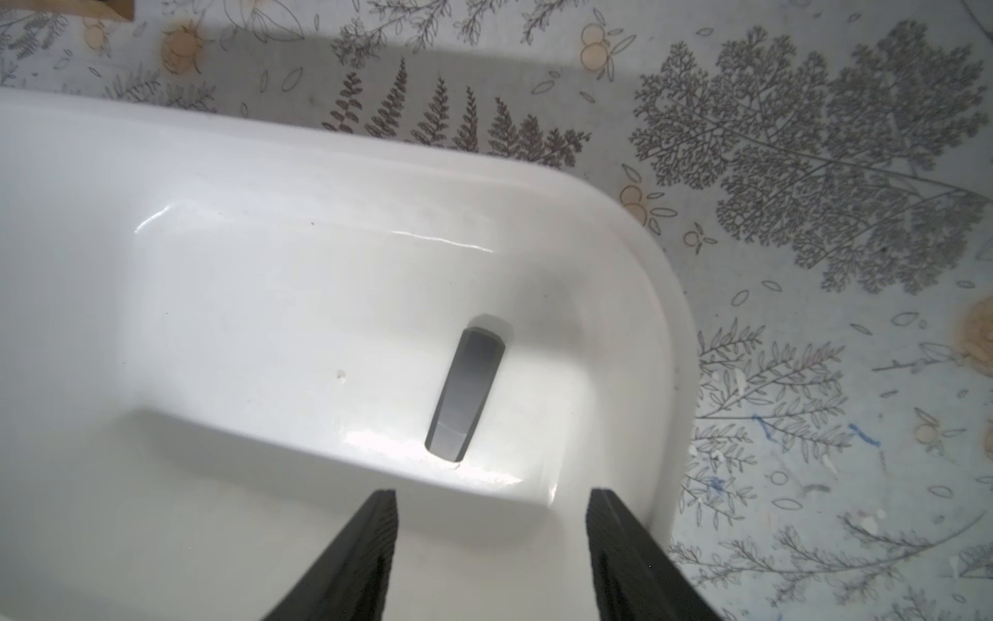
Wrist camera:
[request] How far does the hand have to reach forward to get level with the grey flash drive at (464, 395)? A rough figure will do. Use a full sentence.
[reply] The forward offset of the grey flash drive at (464, 395) from the gripper's fingertips along the gripper's pointing direction is 6 cm.
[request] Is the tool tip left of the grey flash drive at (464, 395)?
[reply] no
